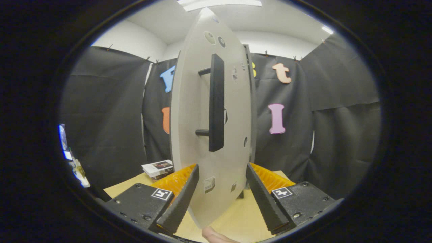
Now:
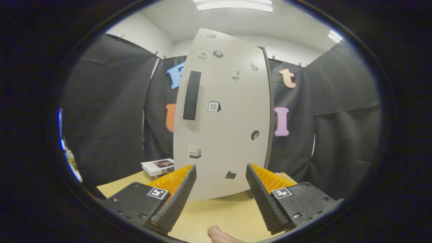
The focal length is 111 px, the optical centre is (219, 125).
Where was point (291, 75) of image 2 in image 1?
[286, 69]
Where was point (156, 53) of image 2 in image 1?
[148, 58]
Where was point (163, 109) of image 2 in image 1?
[160, 113]
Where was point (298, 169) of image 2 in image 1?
[297, 166]
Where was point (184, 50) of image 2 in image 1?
[176, 52]
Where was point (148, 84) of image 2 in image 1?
[144, 90]
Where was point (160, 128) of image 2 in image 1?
[159, 131]
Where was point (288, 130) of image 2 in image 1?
[284, 127]
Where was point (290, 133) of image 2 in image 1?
[286, 130]
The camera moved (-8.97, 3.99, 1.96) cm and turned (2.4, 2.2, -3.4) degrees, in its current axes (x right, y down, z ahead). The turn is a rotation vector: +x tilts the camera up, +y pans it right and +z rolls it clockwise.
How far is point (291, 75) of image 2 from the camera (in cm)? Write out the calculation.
In image 1: (286, 69)
Lens distortion: too large to triangulate
Depth by eye ≈ 95.6 cm
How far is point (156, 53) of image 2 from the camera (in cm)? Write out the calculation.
In image 1: (148, 58)
Lens distortion: too large to triangulate
Depth by eye ≈ 92.0 cm
